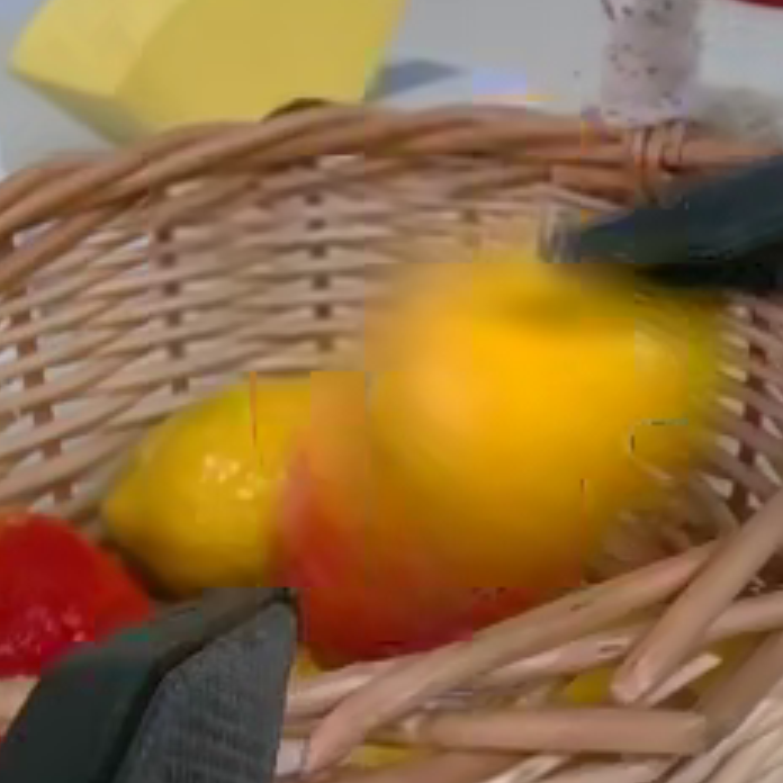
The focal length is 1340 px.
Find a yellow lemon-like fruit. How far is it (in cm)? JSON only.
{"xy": [194, 501], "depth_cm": 27.2}
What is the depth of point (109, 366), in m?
0.28
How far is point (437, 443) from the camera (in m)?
0.17
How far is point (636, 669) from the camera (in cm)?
13.5
